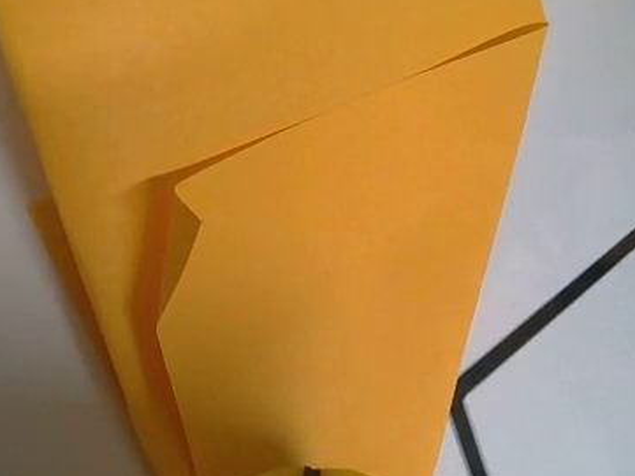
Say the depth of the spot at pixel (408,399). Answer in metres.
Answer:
0.099
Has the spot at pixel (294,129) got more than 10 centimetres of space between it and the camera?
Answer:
nope
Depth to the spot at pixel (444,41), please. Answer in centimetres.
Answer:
10.3
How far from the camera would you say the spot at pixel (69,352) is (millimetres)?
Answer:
78
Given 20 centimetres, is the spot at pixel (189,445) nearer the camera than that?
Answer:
yep
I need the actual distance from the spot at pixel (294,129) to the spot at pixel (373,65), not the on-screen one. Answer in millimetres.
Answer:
16
